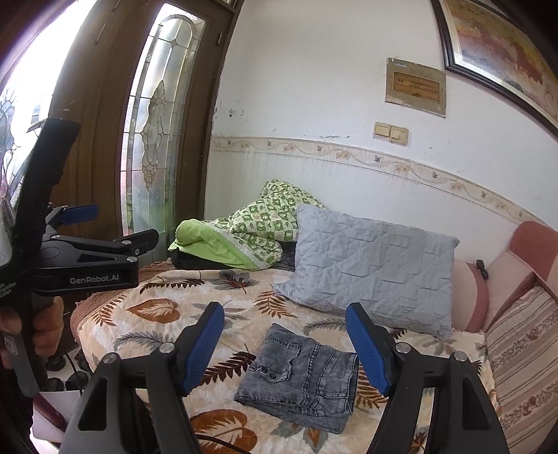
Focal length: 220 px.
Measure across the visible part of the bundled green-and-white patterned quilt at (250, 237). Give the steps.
Actual size ≈ 26.9 cm
Edge pixels: (237, 210), (265, 268)
Size in the image = √((265 − 237)² + (268 − 210)²) = 64 px
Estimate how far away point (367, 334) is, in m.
0.093
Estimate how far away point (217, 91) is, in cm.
105.8
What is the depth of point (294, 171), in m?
1.115
